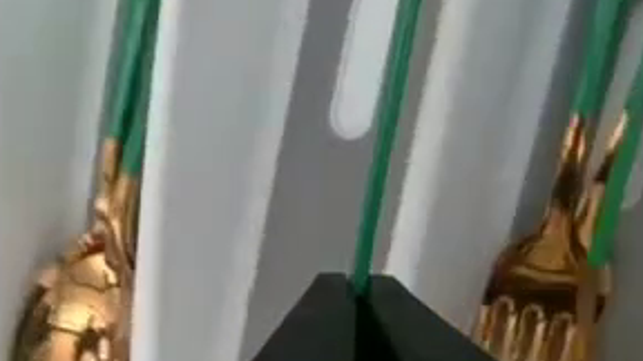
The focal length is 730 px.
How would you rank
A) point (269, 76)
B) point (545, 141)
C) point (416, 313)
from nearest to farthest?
point (416, 313) < point (545, 141) < point (269, 76)

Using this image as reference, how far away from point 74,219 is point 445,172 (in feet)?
0.38

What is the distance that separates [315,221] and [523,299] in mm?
53

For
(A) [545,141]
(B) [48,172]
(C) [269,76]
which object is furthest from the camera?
(B) [48,172]

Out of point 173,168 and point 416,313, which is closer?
point 416,313

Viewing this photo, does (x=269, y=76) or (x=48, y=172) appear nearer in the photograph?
(x=269, y=76)

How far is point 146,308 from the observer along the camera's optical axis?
172mm

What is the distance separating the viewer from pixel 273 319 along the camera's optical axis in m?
0.19

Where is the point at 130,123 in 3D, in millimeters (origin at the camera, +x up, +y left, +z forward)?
(15, 52, 192)

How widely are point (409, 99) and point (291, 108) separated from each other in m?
0.03

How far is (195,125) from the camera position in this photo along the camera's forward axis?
16.4 cm

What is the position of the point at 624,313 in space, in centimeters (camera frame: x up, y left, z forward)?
(-2.7, -6.1, 14.8)

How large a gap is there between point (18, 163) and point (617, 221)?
0.15 metres

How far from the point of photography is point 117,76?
19.9cm

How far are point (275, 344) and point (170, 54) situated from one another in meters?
0.09

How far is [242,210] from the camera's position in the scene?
0.18 meters

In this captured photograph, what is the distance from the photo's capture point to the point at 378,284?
0.10m

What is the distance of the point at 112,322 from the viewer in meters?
0.19

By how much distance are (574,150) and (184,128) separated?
0.08 metres

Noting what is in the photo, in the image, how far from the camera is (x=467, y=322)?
160 millimetres

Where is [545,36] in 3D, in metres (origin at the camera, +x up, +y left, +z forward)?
(0.029, -0.045, 0.147)

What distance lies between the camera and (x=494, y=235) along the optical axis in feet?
0.50

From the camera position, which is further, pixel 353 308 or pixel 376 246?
pixel 376 246
